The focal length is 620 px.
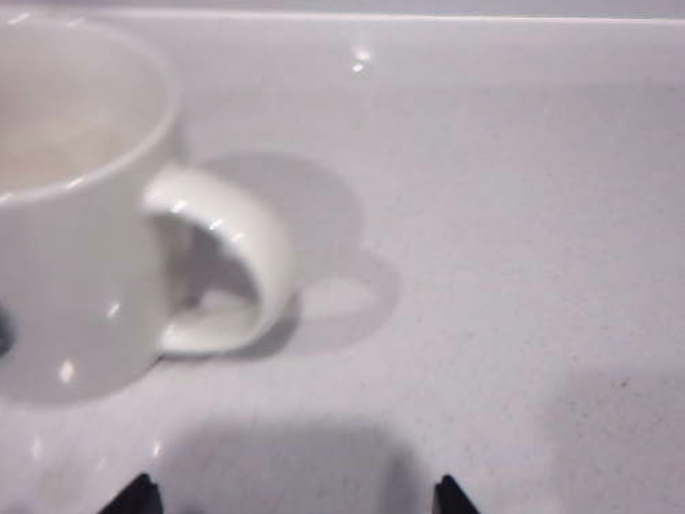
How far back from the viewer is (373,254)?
0.867 feet

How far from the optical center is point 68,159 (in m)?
0.213

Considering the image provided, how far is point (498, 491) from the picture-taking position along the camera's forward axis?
0.195m

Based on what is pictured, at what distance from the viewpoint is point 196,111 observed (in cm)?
32.5

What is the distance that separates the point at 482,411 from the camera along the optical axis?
0.704ft

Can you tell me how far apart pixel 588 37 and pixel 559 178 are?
6.93 inches

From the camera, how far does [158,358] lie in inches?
8.39

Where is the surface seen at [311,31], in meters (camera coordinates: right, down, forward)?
(-0.020, -0.144, 0.397)

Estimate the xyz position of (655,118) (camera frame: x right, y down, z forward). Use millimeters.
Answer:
(187, -83, 366)

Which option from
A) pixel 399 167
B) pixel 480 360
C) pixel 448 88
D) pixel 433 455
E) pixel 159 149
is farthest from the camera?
pixel 448 88

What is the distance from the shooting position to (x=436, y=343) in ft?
0.766

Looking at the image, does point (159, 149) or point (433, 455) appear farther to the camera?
point (433, 455)

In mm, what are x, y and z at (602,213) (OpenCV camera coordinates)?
(127, -21, 298)

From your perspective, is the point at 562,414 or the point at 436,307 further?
the point at 436,307

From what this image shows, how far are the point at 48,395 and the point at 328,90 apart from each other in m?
0.225

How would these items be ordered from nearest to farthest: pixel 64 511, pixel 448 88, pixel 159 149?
pixel 159 149 → pixel 64 511 → pixel 448 88

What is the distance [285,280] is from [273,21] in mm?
281

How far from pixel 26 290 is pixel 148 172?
0.043 m

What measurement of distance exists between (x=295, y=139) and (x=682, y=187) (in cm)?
20.3

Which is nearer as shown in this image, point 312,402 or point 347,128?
point 312,402

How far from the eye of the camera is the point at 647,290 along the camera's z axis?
264 mm

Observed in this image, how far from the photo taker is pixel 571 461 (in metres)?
0.204

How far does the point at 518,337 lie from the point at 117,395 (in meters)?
0.148
